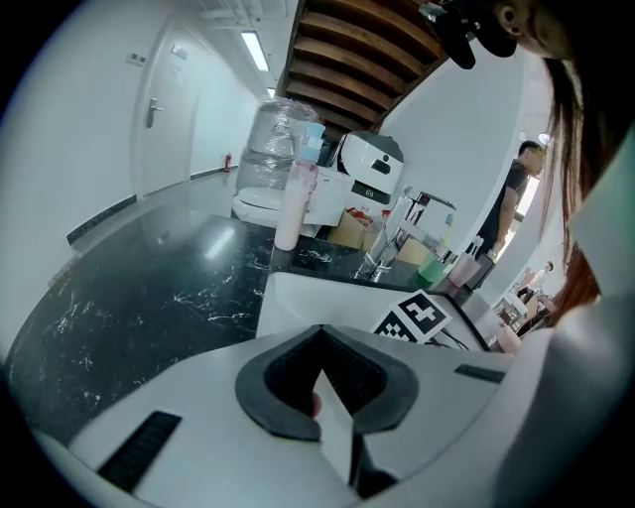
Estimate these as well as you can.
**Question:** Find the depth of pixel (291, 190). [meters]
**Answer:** approx. 0.198 m

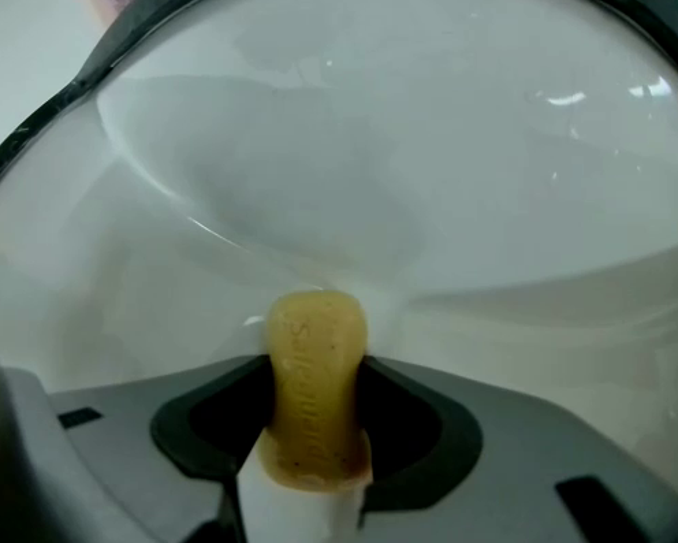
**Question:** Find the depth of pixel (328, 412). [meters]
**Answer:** approx. 0.083 m

